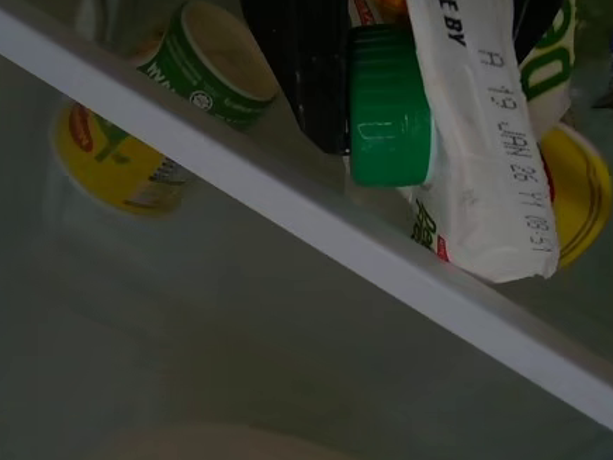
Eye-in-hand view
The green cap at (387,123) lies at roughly 82 mm from the camera.
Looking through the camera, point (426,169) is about 88 mm away.
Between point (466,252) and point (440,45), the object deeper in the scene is point (466,252).
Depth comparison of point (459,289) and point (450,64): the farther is point (459,289).
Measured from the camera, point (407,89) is 80 mm away.
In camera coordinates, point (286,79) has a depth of 83 mm.
